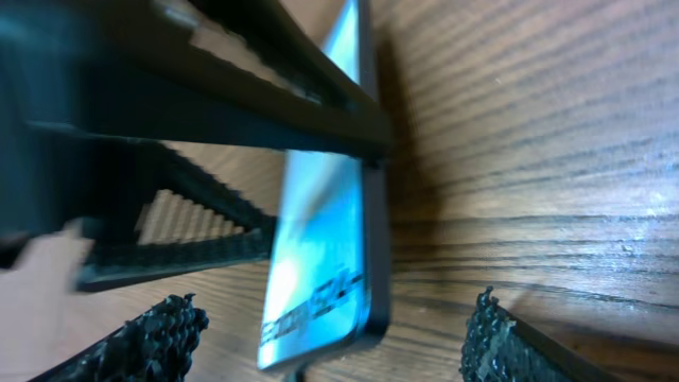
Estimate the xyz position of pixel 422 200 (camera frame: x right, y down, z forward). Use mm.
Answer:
(36, 4, 144)

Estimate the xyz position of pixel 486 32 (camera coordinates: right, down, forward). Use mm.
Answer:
(61, -64, 139)

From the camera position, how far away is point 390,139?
10.0cm

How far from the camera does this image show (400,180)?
154 mm

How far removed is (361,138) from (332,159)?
0.034 m

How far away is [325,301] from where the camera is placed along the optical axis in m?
0.095

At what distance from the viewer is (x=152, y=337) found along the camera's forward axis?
0.071m

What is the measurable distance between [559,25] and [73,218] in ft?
0.582

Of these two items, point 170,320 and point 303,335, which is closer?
point 170,320

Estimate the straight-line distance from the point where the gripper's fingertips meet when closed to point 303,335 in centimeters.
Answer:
1.4

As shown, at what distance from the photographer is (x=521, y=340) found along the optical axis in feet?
0.226

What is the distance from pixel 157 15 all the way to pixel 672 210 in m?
0.126

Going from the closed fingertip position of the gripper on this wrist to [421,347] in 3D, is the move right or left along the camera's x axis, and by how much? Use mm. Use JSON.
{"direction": "right", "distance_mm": 33}

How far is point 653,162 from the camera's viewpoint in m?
0.094

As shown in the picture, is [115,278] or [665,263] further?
[115,278]

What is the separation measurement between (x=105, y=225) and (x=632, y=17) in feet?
0.610

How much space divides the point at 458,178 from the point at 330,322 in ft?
0.253

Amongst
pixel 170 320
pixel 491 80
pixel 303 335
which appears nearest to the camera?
pixel 170 320

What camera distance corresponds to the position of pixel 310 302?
0.341 feet

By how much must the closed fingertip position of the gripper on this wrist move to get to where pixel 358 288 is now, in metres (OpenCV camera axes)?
(0.006, -0.011, -0.011)

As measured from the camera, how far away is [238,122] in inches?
2.68

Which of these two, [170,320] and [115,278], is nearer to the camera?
[170,320]

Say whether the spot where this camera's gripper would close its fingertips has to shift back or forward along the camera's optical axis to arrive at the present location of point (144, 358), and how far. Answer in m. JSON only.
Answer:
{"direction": "back", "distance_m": 0.026}

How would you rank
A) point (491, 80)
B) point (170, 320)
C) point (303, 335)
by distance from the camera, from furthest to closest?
point (491, 80), point (303, 335), point (170, 320)

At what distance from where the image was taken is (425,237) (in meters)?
0.140

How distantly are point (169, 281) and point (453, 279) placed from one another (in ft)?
0.945

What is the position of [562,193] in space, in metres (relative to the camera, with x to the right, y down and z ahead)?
(0.072, 0.001, 0.108)
